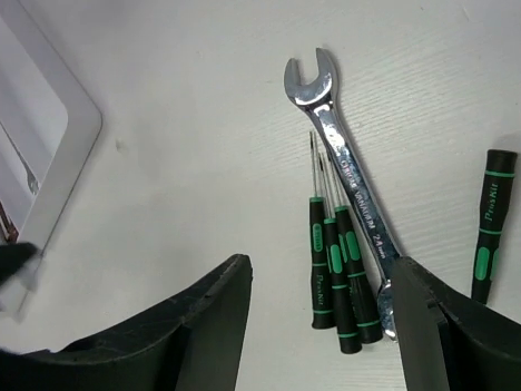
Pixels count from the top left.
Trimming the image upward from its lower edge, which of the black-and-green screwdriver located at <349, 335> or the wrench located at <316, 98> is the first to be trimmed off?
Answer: The black-and-green screwdriver
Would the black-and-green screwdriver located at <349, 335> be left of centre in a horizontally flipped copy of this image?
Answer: Yes
